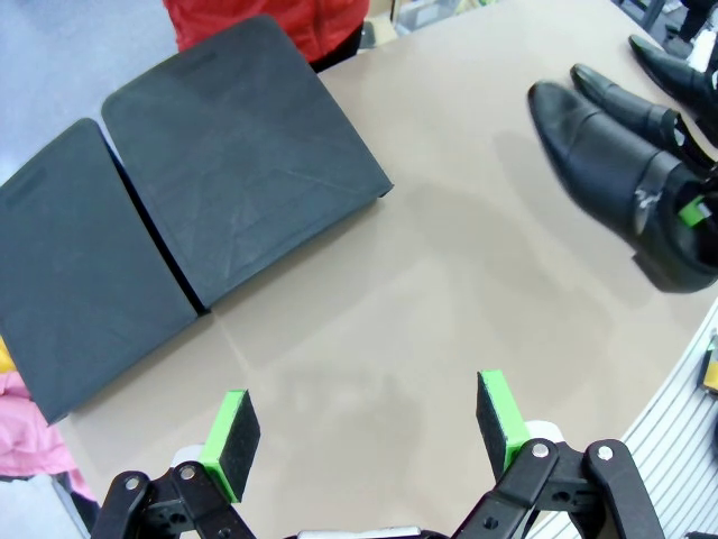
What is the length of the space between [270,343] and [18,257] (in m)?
0.29

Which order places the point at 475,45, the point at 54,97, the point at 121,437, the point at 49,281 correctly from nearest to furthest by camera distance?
1. the point at 49,281
2. the point at 121,437
3. the point at 475,45
4. the point at 54,97

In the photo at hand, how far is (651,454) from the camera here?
0.51 meters

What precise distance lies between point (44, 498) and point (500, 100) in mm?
1912

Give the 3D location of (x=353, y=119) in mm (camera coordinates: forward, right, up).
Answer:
(478, -11, 193)

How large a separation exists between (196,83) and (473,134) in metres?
0.33

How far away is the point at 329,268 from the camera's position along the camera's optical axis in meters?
0.43

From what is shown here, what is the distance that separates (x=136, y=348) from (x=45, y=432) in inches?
21.24

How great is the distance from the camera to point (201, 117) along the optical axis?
1.173 feet

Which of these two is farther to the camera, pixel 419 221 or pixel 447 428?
pixel 419 221

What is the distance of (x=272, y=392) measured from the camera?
0.39 meters

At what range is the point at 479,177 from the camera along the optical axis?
18.29 inches

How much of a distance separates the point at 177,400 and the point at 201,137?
0.27 m

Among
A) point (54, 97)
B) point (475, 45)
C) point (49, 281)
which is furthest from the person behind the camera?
point (54, 97)

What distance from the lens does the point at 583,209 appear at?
1.203ft

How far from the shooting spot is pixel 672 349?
41.8cm

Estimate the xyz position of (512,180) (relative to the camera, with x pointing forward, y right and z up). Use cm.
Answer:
(46.7, 18.2, 11.7)

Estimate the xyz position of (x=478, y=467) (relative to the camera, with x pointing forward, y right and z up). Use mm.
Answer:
(377, 119, -197)

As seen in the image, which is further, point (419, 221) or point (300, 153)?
point (419, 221)

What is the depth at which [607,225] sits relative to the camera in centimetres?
35.4

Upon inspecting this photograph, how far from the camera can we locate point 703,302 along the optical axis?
0.44 meters

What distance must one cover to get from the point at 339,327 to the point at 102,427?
0.958 ft

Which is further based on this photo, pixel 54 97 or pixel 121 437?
pixel 54 97
